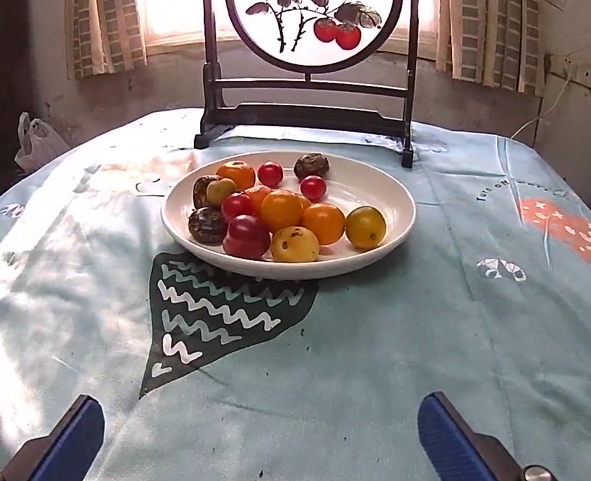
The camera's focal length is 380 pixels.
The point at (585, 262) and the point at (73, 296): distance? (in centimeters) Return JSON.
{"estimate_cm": 52.9}
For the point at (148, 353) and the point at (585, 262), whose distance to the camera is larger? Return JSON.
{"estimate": "point at (585, 262)"}
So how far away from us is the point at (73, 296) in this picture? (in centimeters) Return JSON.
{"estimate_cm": 29.3}
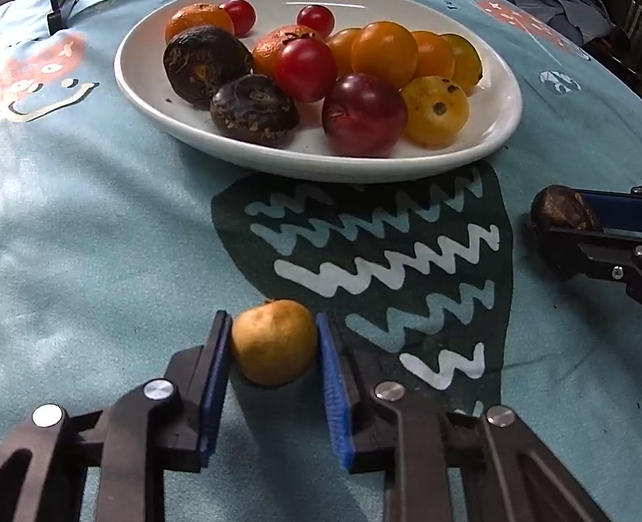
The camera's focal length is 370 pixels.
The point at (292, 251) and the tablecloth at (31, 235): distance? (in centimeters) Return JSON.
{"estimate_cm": 12.2}
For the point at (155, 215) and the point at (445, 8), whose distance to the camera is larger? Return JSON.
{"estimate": "point at (445, 8)"}
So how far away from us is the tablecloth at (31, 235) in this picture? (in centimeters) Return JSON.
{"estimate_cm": 13.3}
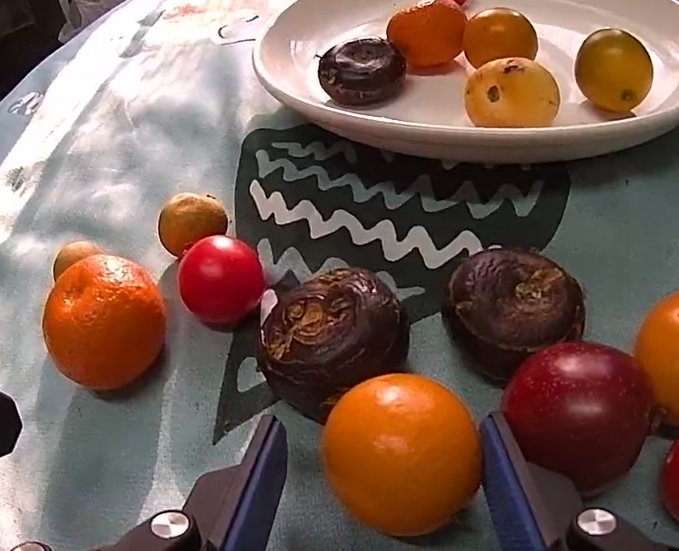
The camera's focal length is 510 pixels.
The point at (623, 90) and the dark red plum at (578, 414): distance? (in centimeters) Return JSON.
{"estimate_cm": 16.2}
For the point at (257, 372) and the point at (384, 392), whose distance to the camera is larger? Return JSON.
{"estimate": "point at (257, 372)"}
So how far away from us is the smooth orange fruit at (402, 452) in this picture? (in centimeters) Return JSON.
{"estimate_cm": 10.2}
